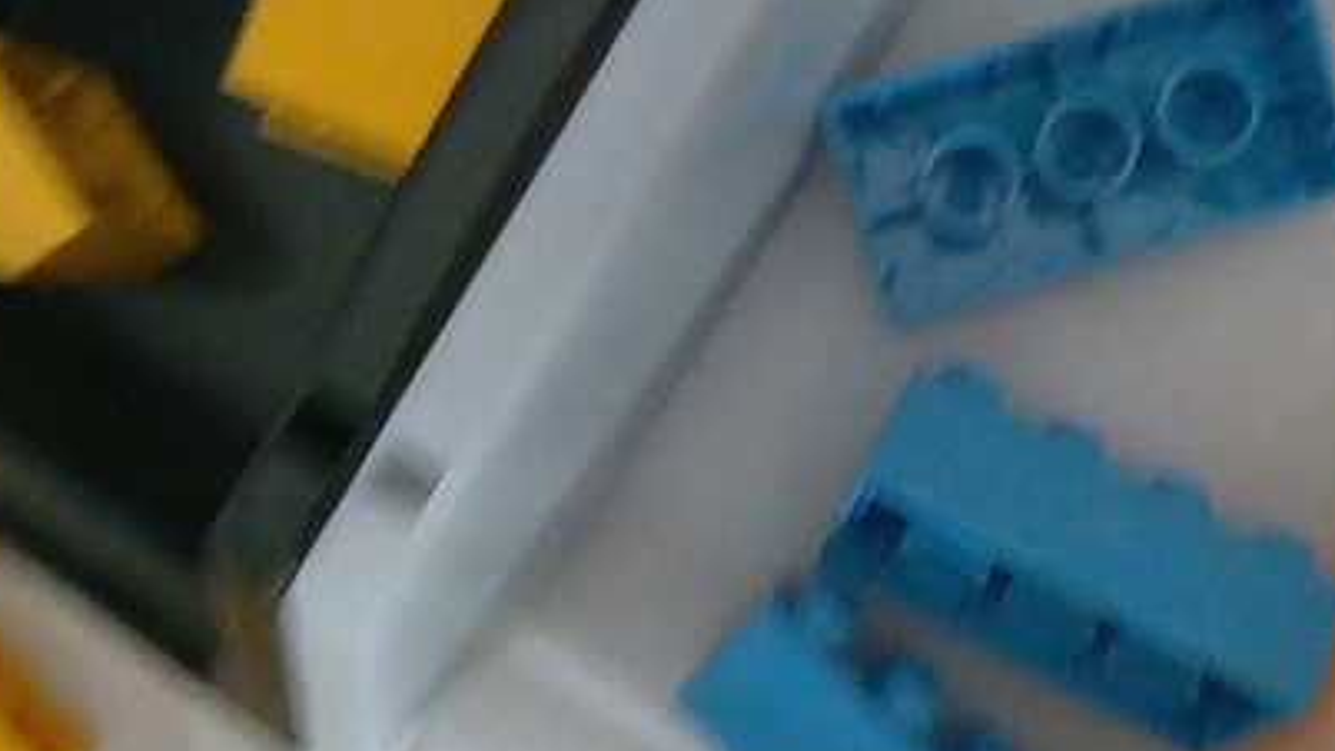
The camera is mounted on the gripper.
What's the range from the camera to the blue lego @ x=1041, y=157?
Answer:
Looking through the camera, the blue lego @ x=1041, y=157 is about 0.17 m away.
The blue lego @ x=1041, y=157, length end to end?
Answer:
At full length, the blue lego @ x=1041, y=157 measures close to 0.06 m.
Please work out how wide the blue lego @ x=1041, y=157 is.
Answer:
The real width of the blue lego @ x=1041, y=157 is roughly 0.03 m.
